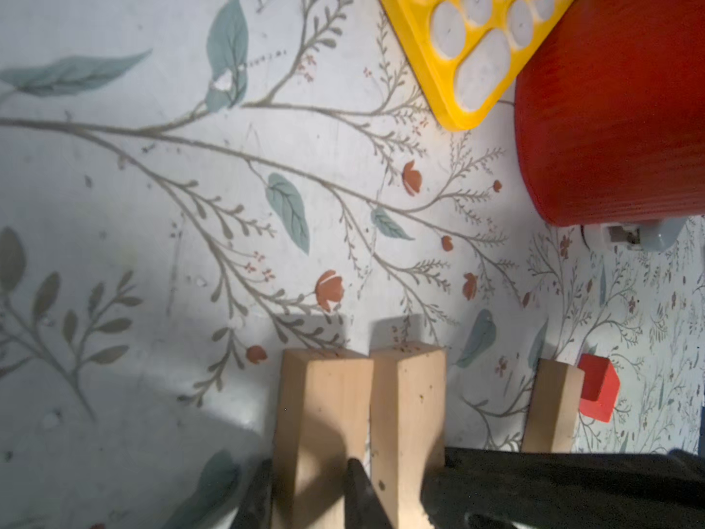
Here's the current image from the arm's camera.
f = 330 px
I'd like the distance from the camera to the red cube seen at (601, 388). 8.1 inches
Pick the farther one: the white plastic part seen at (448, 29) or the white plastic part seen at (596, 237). the white plastic part seen at (596, 237)
